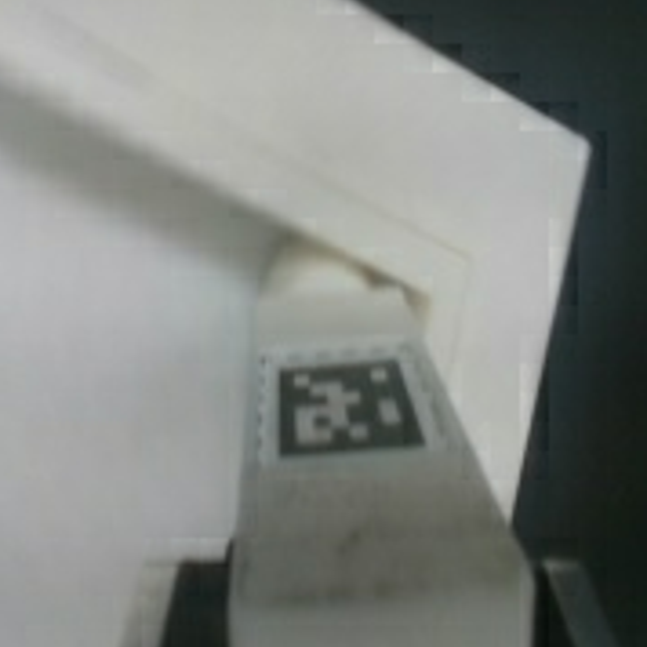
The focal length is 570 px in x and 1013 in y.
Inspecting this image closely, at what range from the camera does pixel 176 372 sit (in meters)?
0.149

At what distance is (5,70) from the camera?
0.111 metres

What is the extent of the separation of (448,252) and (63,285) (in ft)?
0.309

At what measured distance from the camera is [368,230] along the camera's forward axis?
0.401 feet

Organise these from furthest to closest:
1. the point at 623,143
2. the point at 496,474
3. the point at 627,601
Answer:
1. the point at 627,601
2. the point at 623,143
3. the point at 496,474

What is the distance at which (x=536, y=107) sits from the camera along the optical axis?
0.488ft

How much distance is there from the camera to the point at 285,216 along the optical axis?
120 mm

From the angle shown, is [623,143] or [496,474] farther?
[623,143]

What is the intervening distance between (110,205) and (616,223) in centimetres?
13.2

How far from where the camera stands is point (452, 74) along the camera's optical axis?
0.388 feet

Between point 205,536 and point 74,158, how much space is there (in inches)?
2.53

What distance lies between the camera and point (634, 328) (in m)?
0.161

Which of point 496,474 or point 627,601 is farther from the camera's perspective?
point 627,601

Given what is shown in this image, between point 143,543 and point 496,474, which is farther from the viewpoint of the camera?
point 143,543

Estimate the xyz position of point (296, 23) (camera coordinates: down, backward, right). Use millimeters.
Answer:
(-34, -114, -5)

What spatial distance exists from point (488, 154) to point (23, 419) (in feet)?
0.394

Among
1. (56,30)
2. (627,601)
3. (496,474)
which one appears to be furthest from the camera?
(627,601)

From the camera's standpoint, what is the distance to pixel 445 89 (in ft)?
0.389

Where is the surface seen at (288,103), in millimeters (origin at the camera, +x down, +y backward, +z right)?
(-25, -116, -7)

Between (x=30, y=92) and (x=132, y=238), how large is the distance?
0.098 ft

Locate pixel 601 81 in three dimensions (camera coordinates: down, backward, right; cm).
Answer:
(-3.5, -14.9, 7.2)

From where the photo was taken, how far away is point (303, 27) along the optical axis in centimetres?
11.4

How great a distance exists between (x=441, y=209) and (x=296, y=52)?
3.6cm
